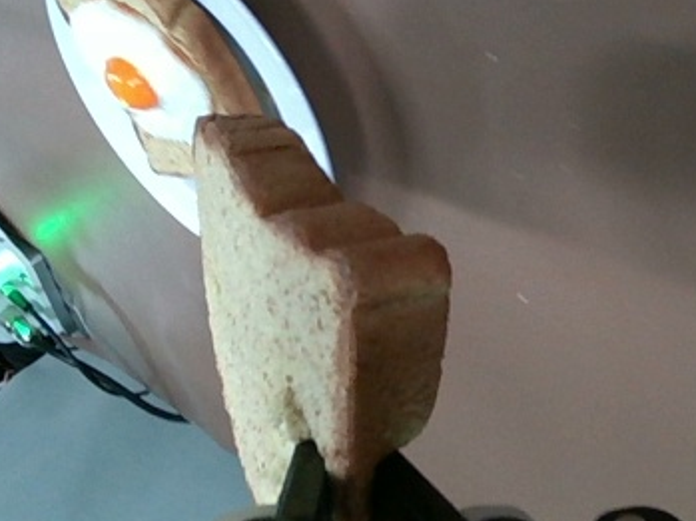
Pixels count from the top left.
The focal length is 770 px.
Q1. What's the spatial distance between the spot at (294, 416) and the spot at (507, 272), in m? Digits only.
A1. 0.236

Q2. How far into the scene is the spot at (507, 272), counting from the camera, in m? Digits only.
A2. 0.382

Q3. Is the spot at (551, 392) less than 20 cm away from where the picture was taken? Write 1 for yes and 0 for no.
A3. 0

